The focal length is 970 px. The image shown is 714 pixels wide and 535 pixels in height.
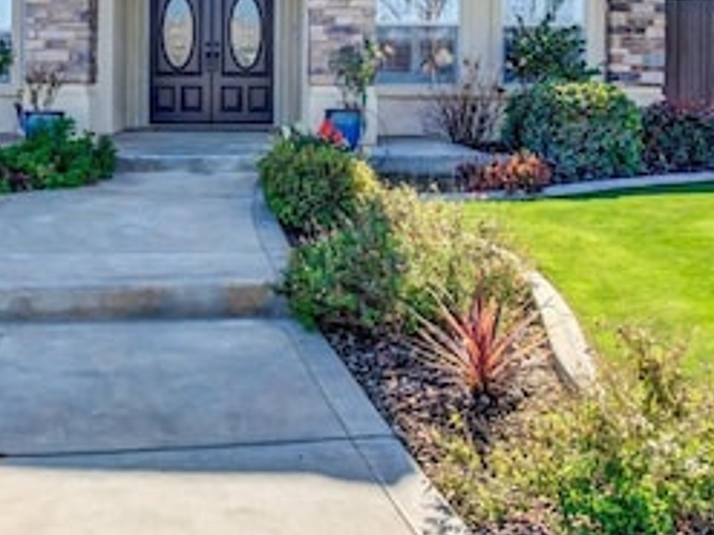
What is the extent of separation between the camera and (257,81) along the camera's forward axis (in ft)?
43.6

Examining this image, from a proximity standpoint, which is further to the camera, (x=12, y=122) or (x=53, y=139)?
(x=12, y=122)

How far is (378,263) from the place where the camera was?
17.5ft

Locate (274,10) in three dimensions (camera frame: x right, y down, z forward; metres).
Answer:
(-1.14, -3.56, 13.05)

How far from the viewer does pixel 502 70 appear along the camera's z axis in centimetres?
1288

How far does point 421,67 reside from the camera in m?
12.8

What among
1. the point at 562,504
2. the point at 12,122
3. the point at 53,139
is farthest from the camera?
the point at 12,122

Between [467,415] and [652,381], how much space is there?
2.67ft

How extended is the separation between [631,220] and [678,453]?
4.79 metres

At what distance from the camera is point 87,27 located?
399 inches

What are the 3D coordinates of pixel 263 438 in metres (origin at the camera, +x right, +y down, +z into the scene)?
(-0.38, 0.66, 3.90)

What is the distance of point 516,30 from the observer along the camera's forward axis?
12.8m

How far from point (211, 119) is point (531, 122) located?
4.58 m

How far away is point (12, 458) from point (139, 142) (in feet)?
26.3

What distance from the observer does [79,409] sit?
4.05 m

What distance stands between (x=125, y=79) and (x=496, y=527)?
1035 centimetres

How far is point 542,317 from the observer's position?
531 cm

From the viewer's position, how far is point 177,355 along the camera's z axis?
4.74 metres

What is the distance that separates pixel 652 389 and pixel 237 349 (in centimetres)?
199

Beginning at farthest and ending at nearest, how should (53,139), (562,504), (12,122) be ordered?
(12,122)
(53,139)
(562,504)

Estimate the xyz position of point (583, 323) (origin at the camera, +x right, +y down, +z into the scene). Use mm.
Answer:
(1157, 268, 5372)
